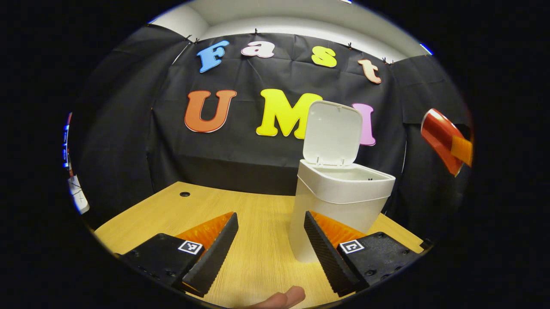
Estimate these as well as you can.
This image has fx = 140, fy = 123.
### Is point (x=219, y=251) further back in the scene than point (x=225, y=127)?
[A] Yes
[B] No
B

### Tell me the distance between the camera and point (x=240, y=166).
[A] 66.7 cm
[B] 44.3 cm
A

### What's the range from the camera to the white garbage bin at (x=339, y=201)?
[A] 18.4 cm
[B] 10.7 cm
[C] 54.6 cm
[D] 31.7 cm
A

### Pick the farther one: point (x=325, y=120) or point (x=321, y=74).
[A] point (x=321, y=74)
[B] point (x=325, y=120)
A

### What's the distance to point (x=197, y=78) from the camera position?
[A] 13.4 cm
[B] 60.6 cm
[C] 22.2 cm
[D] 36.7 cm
B

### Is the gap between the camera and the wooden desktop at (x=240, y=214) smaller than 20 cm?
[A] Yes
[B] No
B

